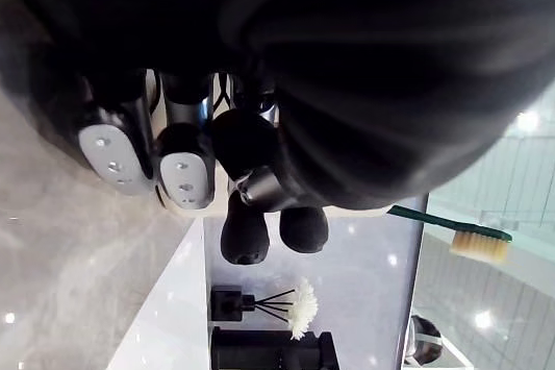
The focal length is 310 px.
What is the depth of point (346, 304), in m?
0.44
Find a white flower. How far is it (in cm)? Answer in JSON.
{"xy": [301, 313], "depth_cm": 38.9}
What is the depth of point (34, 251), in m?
0.08
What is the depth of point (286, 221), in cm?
11.2
